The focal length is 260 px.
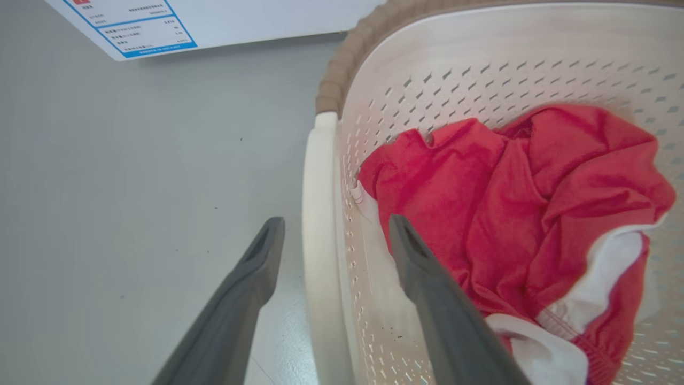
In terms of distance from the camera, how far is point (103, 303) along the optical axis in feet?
0.730

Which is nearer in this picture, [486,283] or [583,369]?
[583,369]

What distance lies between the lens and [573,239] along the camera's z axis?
14.1cm

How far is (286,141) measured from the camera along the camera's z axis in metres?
0.251

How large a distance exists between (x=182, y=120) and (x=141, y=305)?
17.6 cm

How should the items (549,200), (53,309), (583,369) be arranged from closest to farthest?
(583,369) → (549,200) → (53,309)

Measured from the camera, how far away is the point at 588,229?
0.139m

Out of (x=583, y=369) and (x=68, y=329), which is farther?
(x=68, y=329)

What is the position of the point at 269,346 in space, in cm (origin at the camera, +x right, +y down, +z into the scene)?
(-5.9, 11.9, 21.3)

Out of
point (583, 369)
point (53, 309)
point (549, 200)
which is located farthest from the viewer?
point (53, 309)

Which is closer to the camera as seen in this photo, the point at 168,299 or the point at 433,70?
the point at 433,70

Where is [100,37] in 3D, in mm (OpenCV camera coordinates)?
(-185, -127, 190)

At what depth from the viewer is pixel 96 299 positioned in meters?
0.223

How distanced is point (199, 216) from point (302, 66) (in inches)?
6.92

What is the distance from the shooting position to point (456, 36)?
5.34 inches

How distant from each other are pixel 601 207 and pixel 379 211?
13.1 centimetres

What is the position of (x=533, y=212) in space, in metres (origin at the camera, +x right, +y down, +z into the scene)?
(0.125, 0.006, 0.167)

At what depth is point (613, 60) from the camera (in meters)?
0.158

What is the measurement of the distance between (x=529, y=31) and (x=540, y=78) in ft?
0.140

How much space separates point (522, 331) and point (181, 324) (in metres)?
0.250

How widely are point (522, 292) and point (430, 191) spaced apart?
0.276 ft

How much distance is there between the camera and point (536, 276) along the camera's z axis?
151 mm

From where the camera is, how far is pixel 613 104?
0.182m
